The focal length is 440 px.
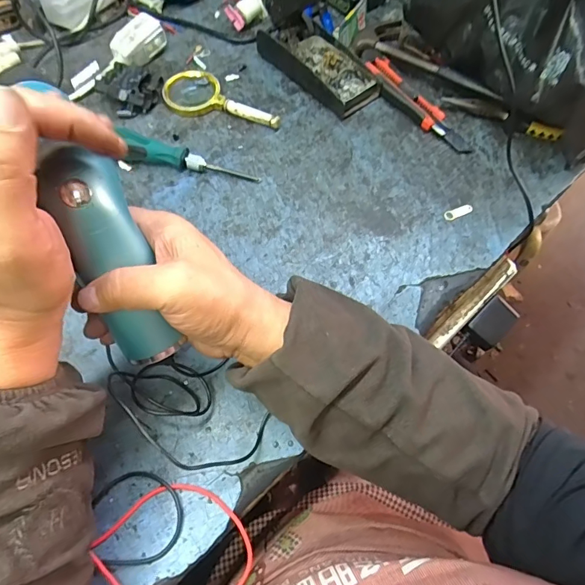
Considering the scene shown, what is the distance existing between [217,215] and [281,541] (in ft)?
1.036

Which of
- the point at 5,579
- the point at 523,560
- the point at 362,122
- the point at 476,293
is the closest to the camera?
the point at 5,579

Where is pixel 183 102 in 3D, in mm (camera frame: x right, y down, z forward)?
(-133, -234, 534)

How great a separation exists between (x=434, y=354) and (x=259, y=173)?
27.7 centimetres

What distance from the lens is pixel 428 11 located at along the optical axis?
1.738ft

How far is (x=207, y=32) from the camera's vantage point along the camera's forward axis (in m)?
0.596

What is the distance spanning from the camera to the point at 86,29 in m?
0.574

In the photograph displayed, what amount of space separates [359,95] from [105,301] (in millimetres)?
417

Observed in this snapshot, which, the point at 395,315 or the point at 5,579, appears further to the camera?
the point at 395,315

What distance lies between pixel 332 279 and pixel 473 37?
0.337 meters

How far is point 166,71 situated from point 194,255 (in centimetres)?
39.0

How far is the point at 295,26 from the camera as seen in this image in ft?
1.838

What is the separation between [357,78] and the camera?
0.554 m

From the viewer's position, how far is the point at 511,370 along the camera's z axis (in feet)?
4.205

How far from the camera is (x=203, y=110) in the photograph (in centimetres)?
52.4

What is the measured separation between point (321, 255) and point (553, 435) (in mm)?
248

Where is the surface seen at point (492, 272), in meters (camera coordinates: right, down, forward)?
(0.216, -0.022, 0.470)

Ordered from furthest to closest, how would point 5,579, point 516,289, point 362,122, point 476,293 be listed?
point 516,289, point 362,122, point 476,293, point 5,579

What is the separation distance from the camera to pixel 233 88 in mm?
550

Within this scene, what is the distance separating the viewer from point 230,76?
55.8 centimetres

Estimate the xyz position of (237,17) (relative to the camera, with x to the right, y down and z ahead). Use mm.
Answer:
(-73, -363, 576)

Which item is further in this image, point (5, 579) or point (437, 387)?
point (437, 387)

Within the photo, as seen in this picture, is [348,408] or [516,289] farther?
[516,289]
